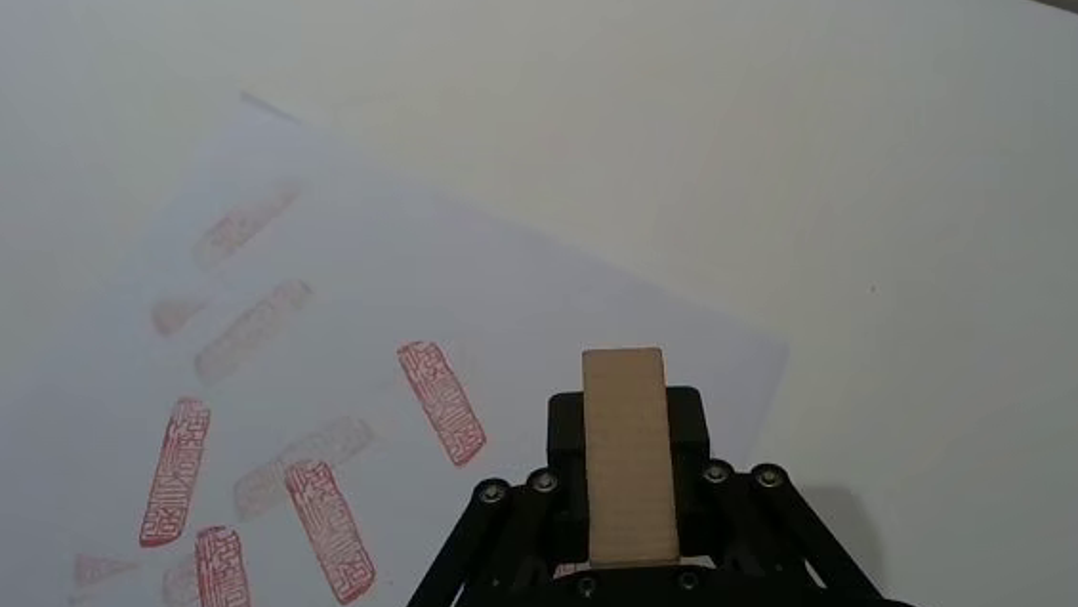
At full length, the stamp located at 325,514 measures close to 0.041 m.
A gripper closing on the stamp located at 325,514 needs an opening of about 0.013 m.
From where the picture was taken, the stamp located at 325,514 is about 0.211 m away.
